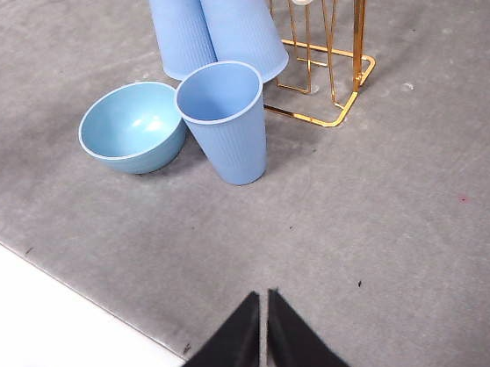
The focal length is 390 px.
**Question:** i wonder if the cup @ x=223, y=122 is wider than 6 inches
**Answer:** No

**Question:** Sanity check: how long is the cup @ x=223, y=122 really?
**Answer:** That's around 4.7 inches.

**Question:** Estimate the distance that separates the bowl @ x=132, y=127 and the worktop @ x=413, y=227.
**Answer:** Around 13.5 inches, point to point.

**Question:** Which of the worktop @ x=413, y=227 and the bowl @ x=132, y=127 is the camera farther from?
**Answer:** The bowl is further away.

